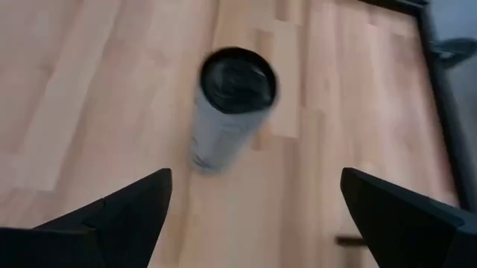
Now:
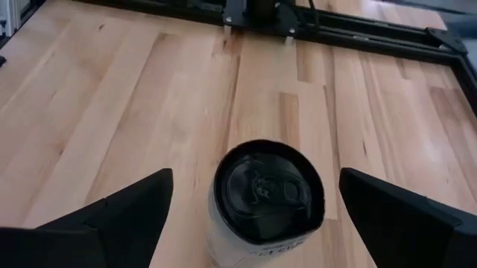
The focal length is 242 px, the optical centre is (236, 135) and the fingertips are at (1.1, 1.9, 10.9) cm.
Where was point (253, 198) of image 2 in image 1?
[227, 88]
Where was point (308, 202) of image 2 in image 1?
[266, 91]
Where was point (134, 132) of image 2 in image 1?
[120, 57]
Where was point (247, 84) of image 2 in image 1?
[226, 18]
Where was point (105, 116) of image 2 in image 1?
[90, 41]
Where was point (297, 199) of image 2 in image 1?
[259, 89]
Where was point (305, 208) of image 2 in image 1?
[264, 96]
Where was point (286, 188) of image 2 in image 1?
[252, 81]
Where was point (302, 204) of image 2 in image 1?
[263, 92]
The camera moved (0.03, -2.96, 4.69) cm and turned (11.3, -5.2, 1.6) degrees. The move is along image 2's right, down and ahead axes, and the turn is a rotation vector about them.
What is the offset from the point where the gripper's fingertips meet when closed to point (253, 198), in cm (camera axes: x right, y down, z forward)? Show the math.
Match in image 1: (227, 88)
Lens distortion: small
Without the rotation = (227, 88) rotated by (-11.3, 5.2, -1.6) degrees = (248, 136)
Disparity in y = 136 - 198 = -62 px
Pixels from centre = 136 - 135 = 1 px
Depth = (focal length * move down - pixels from centre * move ahead) / disparity = (242 * (-2.96) - 1 * 4.69) / (-62) = (-716.32 - 4.69) / (-62) = -721.01 / (-62) = 11.6 cm
Right of the camera = (x - centre x) * depth / focal length = (253 - 236) * 11.6 / 242 = 0.8 cm
Down from the camera = (y - centre y) * depth / focal length = (198 - 135) * 11.6 / 242 = 3.0 cm
From the fingertips = (right, down, depth) - fingertips = (0.8, 3.0, 11.6) - (1.1, 1.9, 10.9) = (-0.3, 1.1, 0.7) cm
Between the fingers? maybe
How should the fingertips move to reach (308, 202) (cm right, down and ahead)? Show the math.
Match in image 1: (266, 91)
Lens distortion: small
Without the rotation = (266, 91) rotated by (-11.3, 5.2, -1.6) degrees = (287, 138)
Disparity in y = 138 - 202 = -64 px
Pixels from centre = 138 - 135 = 3 px
Depth = (focal length * move down - pixels from centre * move ahead) / disparity = (242 * (-2.96) - 3 * 4.69) / (-64) = (-716.32 - 14.07) / (-64) = -730.39 / (-64) = 11.4 cm
Right of the camera = (x - centre x) * depth / focal length = (308 - 236) * 11.4 / 242 = 3.4 cm
Down from the camera = (y - centre y) * depth / focal length = (202 - 135) * 11.4 / 242 = 3.2 cm
From the fingertips = (right, down, depth) - fingertips = (3.4, 3.2, 11.4) - (1.1, 1.9, 10.9) = (2.3, 1.3, 0.5) cm
Between the fingers? maybe
